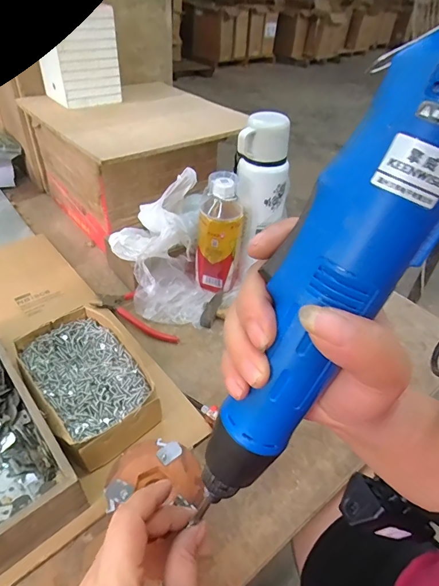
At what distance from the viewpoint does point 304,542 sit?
49.9 centimetres

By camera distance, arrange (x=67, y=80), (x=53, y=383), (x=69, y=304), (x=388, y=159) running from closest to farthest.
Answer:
(x=388, y=159) < (x=53, y=383) < (x=69, y=304) < (x=67, y=80)

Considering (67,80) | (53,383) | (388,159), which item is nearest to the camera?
(388,159)

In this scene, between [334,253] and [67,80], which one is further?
[67,80]

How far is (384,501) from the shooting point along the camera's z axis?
0.263 m

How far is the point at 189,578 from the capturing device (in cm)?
21.2

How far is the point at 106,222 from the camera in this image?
0.616m

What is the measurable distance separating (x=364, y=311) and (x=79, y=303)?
1.631ft

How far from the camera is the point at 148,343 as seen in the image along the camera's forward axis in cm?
53.2

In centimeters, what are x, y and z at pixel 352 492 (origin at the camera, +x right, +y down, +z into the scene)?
(9.6, 14.4, 27.3)

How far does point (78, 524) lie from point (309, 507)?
22.7 centimetres

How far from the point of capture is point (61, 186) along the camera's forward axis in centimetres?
73.7

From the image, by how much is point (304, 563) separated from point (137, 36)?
3.077ft

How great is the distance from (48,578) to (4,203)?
0.678 metres

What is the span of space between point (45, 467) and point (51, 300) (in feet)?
0.902

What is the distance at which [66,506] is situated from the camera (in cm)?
32.6

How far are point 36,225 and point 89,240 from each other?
12.8 cm

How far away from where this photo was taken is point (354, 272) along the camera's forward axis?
0.141m

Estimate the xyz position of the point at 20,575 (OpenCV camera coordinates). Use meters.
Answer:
(-0.170, 0.242, 0.324)

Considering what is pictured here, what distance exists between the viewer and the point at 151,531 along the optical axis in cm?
22.6

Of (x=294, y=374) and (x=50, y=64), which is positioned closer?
(x=294, y=374)

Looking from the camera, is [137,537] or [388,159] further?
[137,537]

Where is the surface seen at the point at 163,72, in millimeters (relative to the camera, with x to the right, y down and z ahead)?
(-125, -487, 835)
